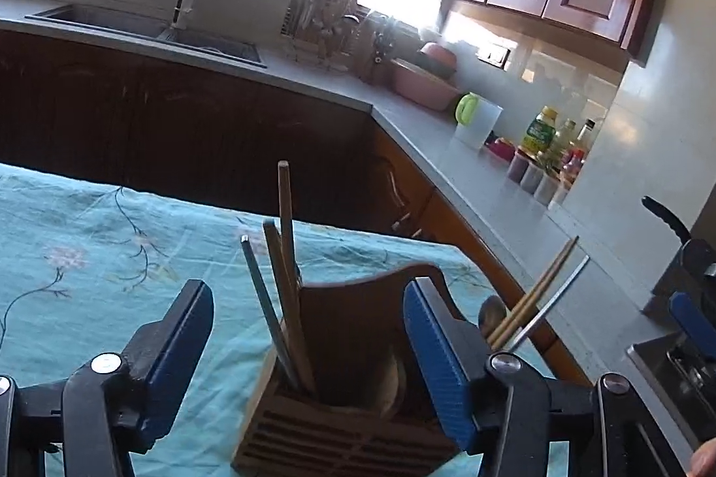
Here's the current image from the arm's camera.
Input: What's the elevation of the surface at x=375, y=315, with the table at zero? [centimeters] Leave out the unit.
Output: 13.9
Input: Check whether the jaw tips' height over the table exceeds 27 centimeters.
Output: no
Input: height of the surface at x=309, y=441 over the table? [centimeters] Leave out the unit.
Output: 7.0
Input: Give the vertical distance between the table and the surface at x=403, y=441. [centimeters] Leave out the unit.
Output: 9.2
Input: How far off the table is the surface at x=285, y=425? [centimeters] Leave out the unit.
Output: 8.3
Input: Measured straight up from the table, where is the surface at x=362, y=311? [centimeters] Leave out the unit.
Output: 13.9
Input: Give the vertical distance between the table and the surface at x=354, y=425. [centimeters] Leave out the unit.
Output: 10.1
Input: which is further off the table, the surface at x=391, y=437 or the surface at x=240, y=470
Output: surface at x=391, y=437
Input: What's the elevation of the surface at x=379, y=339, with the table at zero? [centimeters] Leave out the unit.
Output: 12.5
